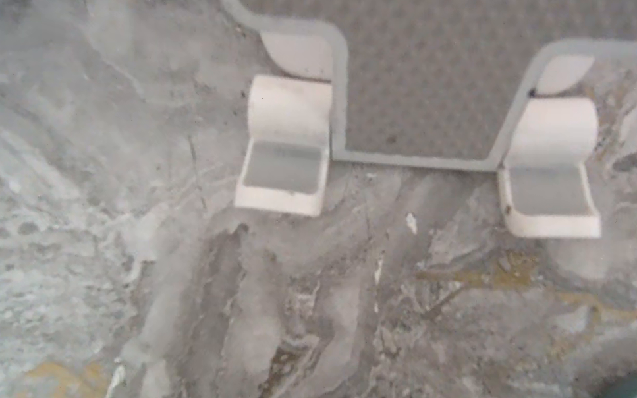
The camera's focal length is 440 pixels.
Q: i need the depth for point (x=572, y=91)
No need to be exact. Tell me briefly.
A: 9 centimeters from the camera.
Q: Depth to point (x=289, y=225), please. No need to be exact. Tell me briefly.
A: Somewhere near 10 centimeters.
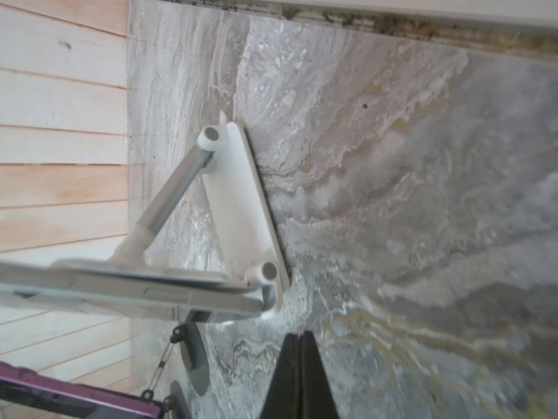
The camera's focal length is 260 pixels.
Q: i need the depth for the silver rod seen at (x=174, y=189)
No need to be exact. Tell me briefly.
A: 16 centimeters from the camera.
Q: Depth to point (x=215, y=138), please. No need to be exact. Tell me briefly.
A: Somewhere near 16 centimeters.
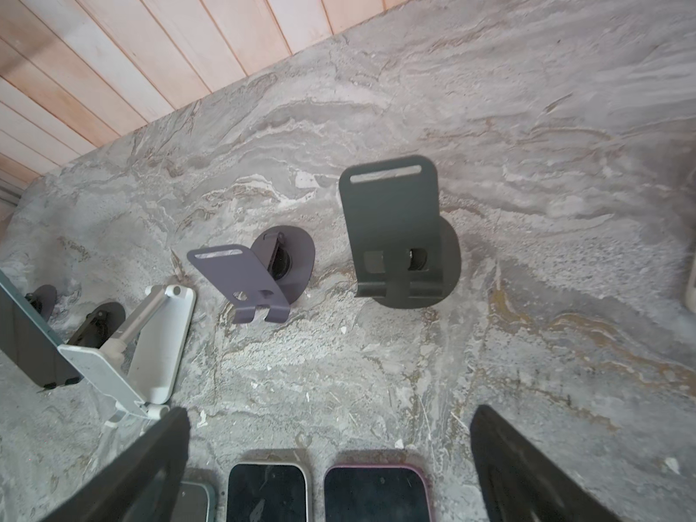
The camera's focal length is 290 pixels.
Q: i need the depth for point (x=357, y=421)
No need to be exact. Tell me briefly.
A: 22 centimeters from the camera.
Q: Depth to the empty dark grey stand seen at (x=397, y=235), please. No need to be exact. Tell me briefly.
A: Somewhere near 19 centimeters.
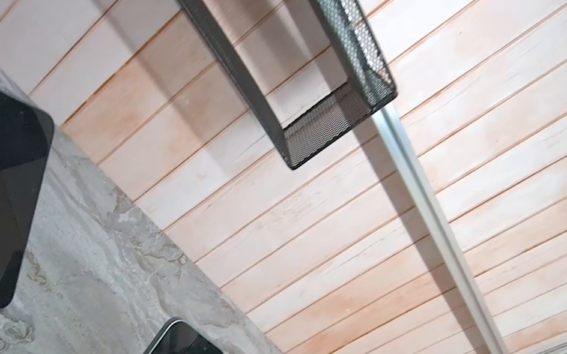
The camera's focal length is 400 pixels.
Q: i need the depth for point (x=391, y=345)
No need to be exact. Tell me briefly.
A: 83 centimeters from the camera.
Q: Depth to point (x=18, y=208), please. No need to be exact. Tell me briefly.
A: Somewhere near 30 centimeters.
